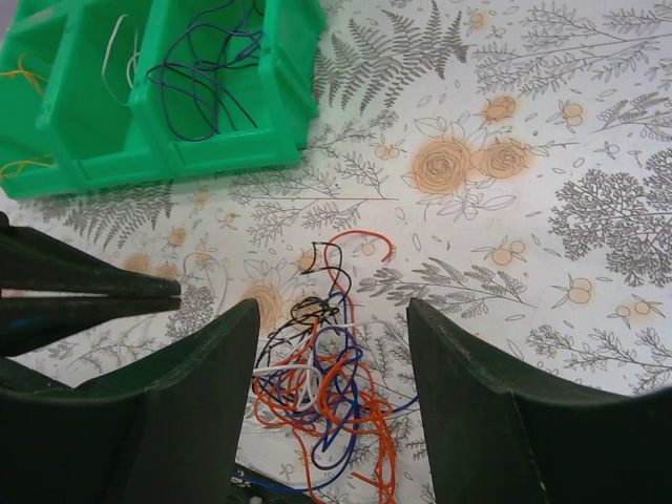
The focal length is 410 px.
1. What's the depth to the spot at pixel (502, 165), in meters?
0.273 m.
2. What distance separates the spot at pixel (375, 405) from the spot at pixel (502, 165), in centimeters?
17.7 cm.
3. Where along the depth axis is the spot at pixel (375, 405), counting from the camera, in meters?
0.260 m.
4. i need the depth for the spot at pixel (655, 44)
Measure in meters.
0.255 m.
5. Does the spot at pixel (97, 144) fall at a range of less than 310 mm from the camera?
No.
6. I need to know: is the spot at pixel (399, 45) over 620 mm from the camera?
No.
